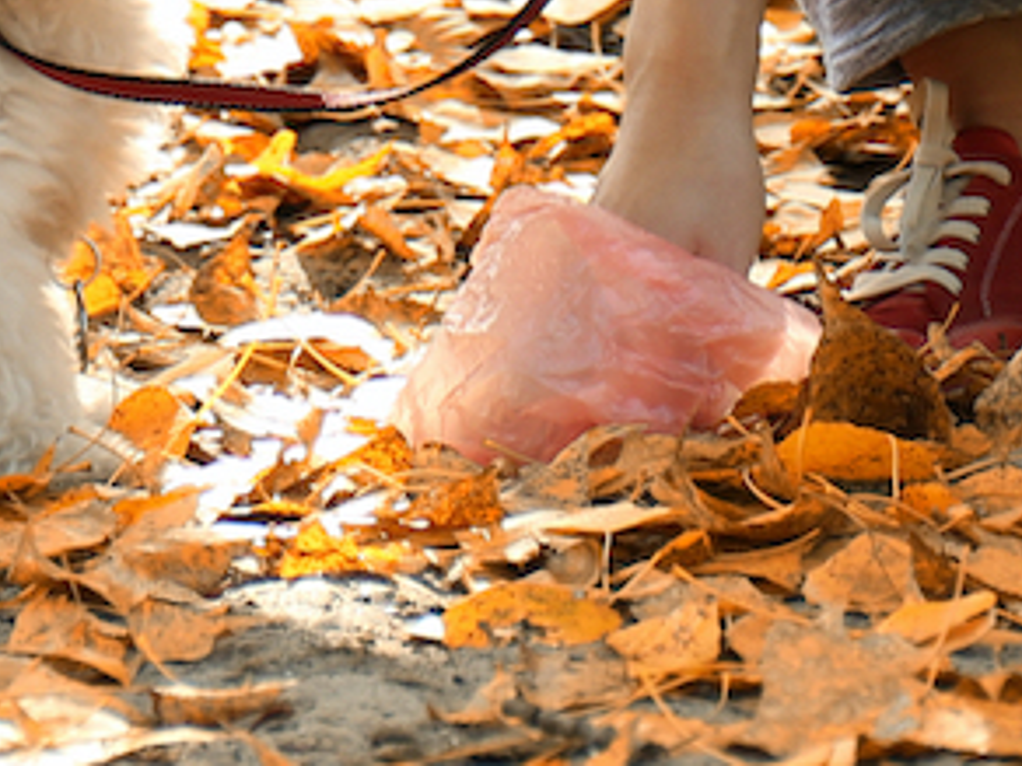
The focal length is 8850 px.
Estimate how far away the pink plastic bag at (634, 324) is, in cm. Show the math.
Opposite edges: (485, 224), (808, 373)
Actual size ≈ 12.8 cm
Size in pixels = √((808 - 485)² + (373 - 224)²) = 356 px
Depth = focal length × actual size / size in pixels = 8850 × 12.8 / 356 = 318.2 cm
